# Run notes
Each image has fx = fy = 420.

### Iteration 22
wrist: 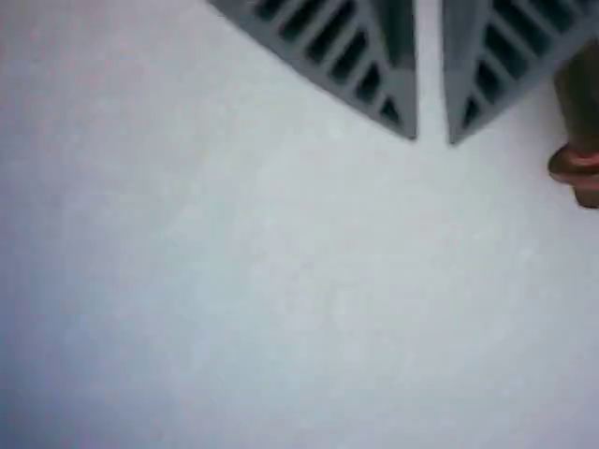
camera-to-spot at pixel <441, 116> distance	22.2 cm

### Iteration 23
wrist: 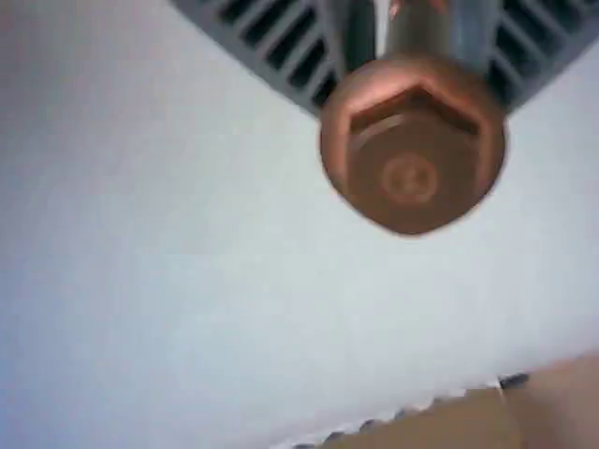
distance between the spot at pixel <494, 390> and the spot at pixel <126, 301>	27.0 cm

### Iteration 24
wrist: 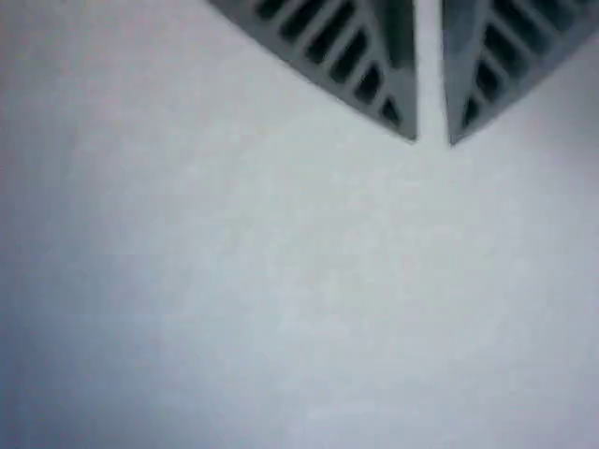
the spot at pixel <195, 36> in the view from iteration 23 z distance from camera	38.5 cm
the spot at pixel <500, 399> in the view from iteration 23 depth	28.9 cm
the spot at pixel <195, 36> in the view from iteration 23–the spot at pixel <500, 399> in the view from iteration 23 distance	37.8 cm
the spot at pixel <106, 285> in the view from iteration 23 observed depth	32.8 cm
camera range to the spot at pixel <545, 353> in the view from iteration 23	29.5 cm
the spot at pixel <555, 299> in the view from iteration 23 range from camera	30.4 cm
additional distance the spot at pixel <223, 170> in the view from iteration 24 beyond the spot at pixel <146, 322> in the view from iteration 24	3.3 cm
